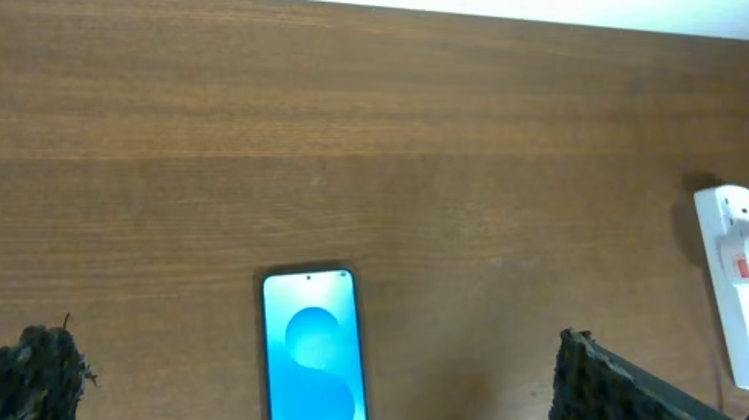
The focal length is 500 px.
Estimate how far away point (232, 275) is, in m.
0.389
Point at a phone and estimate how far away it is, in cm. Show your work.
Position in the image: (317, 397)
Edges: (267, 369), (360, 363)
Size in pixels = sqrt((360 - 267)^2 + (369 - 363)^2) = 93 px
Actual size: about 7.2 cm
Depth = focal length * actual size / size in pixels = 500 * 7.2 / 93 = 38.7 cm
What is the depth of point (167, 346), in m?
0.364
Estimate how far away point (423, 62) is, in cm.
48.6
